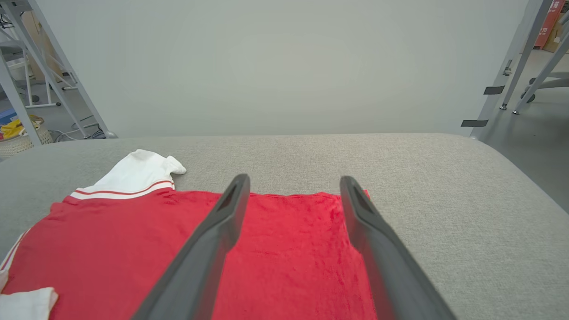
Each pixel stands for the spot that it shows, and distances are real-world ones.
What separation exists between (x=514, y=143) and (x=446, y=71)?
92.1cm

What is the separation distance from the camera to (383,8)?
47.3 cm

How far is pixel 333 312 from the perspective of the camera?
196 mm

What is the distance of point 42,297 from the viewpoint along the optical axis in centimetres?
21.2

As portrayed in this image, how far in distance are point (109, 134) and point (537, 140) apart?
189.5 cm

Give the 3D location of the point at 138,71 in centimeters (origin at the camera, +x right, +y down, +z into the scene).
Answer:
(-42.1, -25.6, 64.7)

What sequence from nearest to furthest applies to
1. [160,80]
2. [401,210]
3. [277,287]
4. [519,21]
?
1. [277,287]
2. [401,210]
3. [519,21]
4. [160,80]

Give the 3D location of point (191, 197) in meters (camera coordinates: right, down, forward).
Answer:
(-0.129, 0.052, 0.314)

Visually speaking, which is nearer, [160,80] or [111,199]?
[111,199]

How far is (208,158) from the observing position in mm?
400

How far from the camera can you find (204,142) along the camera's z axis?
459mm

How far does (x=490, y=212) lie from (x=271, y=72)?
0.523 metres

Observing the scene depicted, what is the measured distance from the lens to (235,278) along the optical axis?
22.7 cm

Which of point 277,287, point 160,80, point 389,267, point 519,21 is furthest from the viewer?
point 160,80

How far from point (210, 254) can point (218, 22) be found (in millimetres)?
605

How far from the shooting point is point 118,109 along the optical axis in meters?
0.742

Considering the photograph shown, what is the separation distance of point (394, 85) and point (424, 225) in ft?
1.364

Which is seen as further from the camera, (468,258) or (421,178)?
(421,178)

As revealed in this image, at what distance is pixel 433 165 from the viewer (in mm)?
353

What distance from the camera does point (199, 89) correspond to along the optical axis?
2.146ft

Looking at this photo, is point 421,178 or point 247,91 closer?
point 421,178

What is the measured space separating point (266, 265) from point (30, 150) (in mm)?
662

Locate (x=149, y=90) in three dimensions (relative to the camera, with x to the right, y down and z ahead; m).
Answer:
(-0.407, -0.210, 0.681)
